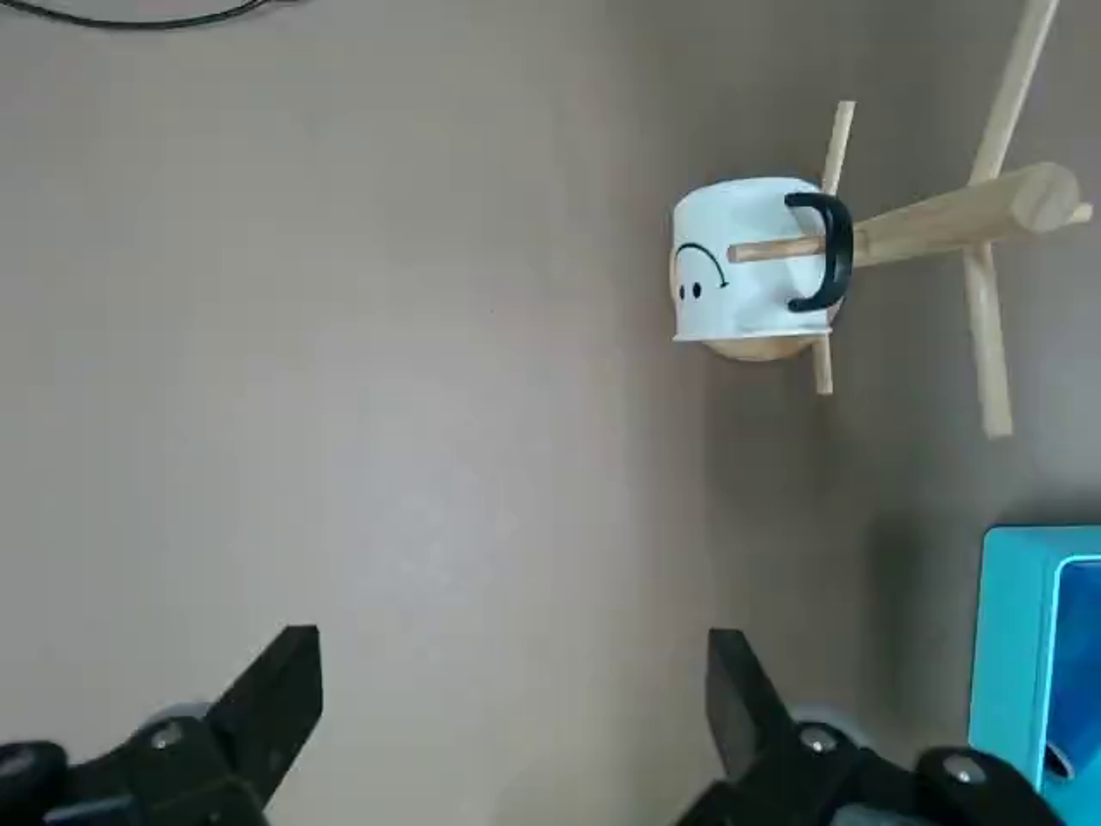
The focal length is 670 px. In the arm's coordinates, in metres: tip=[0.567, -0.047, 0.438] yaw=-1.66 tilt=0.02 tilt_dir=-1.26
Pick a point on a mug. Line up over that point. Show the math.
Mug: pixel (731, 284)
Going straight down, the gripper lands at: (542, 421)
Gap right in the image ≈ 0.102 m
Gap up in the image ≈ 0.097 m
Image right, in the arm's axes = (cos(yaw), sin(yaw)) = (cos(-1.66), sin(-1.66)) = (-0.089, -0.996)
Image up, in the arm's axes = (-sin(yaw), cos(yaw)) = (0.996, -0.089)
Move = gap right · image right + gap up · image up = 0.102 · (-0.089, -0.996) + 0.097 · (0.996, -0.089) = (0.088, -0.110) m
New position = tip + move = (0.567, -0.047) + (0.088, -0.110) = (0.655, -0.157) m
Length of the move = √(0.088² + (-0.110)²) = 0.141 m
Lined up to begin with (within 0.02 m)? 0.141 ≥ 0.02, so no
